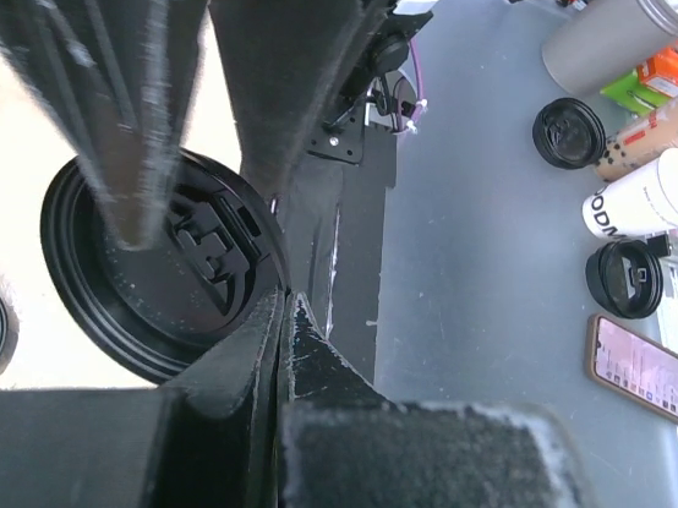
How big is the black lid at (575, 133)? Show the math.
Physical size ≈ 9.5 cm
Opposite edges: (532, 133), (605, 133)
Size in the image = 605 - 532 = 73 px
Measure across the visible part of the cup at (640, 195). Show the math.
Physical size ≈ 7.5 cm
Opposite edges: (635, 171), (649, 233)
Size in the image = √((649 - 635)² + (233 - 171)²) = 64 px
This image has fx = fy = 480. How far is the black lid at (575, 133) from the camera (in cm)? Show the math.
Distance from the camera = focal length × physical size / size in the image = 480 × 9.5 / 73 = 62.5 cm
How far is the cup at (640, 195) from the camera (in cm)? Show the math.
Distance from the camera = focal length × physical size / size in the image = 480 × 7.5 / 64 = 56.2 cm
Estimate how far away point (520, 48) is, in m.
0.67
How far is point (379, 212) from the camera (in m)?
0.49
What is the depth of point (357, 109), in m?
0.51
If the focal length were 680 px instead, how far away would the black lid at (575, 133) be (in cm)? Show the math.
Distance from the camera = focal length × physical size / size in the image = 680 × 9.5 / 73 = 88.5 cm
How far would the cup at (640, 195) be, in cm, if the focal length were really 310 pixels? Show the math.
Distance from the camera = focal length × physical size / size in the image = 310 × 7.5 / 64 = 36.3 cm
